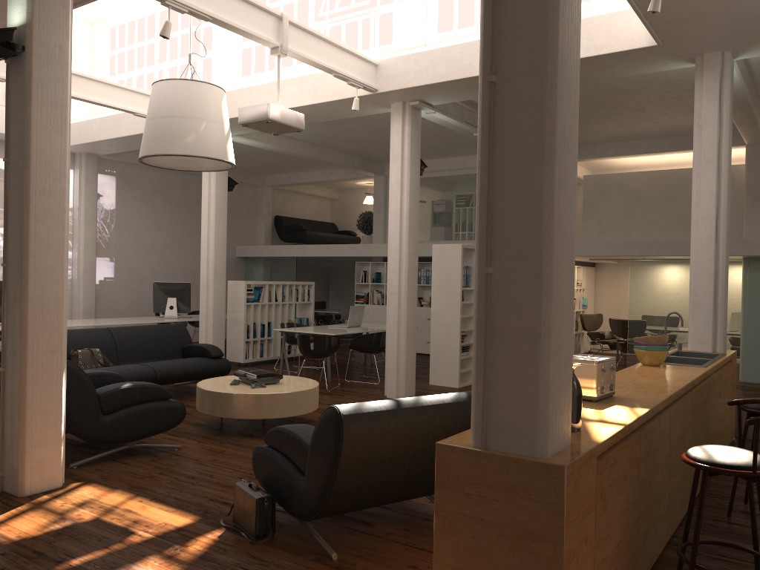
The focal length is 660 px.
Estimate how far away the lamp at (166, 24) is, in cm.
725.4
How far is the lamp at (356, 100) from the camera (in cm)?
1018.5
